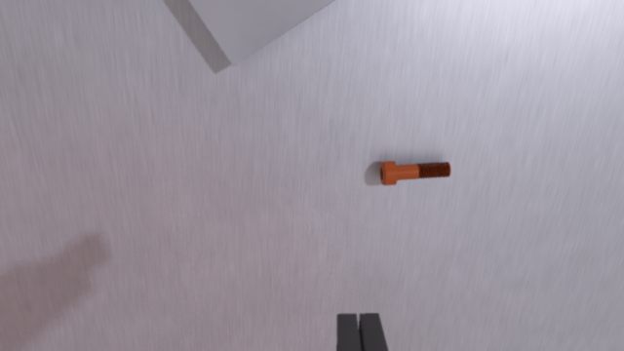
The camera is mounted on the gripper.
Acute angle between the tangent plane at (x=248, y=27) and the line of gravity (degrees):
90
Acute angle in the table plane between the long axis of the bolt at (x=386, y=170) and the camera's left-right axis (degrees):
2
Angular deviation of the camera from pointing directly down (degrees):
23
